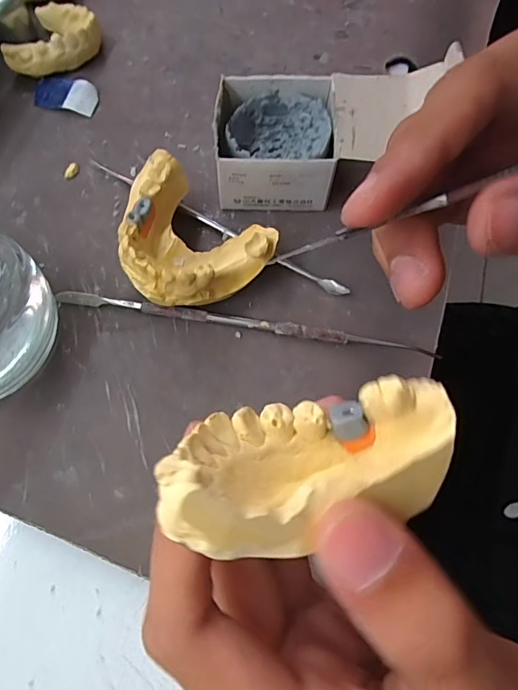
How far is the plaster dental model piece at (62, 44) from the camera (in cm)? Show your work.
Opposite edges: (0, 45), (101, 45)
Actual span ≈ 6.2 cm
Apparent span = 101 - 0 = 101 px
Focal length ≈ 460 px
Depth = focal length × actual span / apparent span = 460 × 6.2 / 101 = 28.2 cm
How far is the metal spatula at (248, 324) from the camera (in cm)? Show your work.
Opposite edges: (55, 295), (431, 351)
Actual span ≈ 17.3 cm
Apparent span = √((431 - 55)² + (351 - 295)²) = 380 px
Depth = focal length × actual span / apparent span = 460 × 17.3 / 380 = 20.9 cm
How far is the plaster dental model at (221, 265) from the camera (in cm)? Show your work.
Opposite edges: (133, 181), (260, 273)
Actual span ≈ 7.2 cm
Apparent span = √((260 - 133)² + (273 - 181)²) = 157 px
Depth = focal length × actual span / apparent span = 460 × 7.2 / 157 = 21.1 cm
